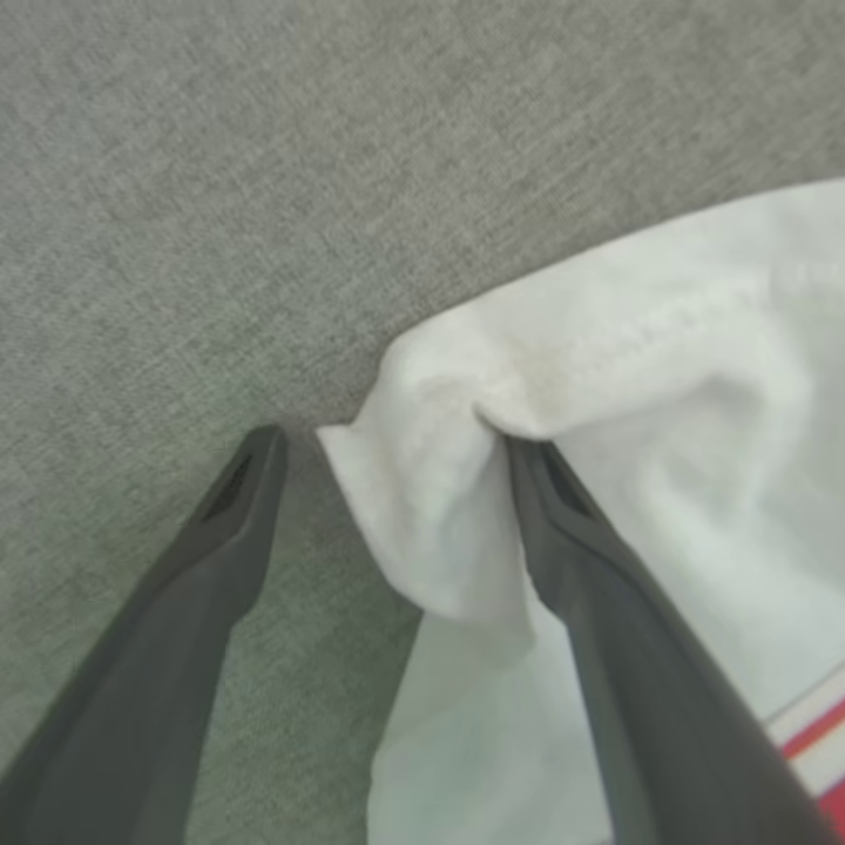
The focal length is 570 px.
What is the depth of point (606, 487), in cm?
9.1
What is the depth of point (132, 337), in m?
0.096
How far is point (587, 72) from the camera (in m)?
0.087
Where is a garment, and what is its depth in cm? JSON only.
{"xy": [805, 371], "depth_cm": 8.6}
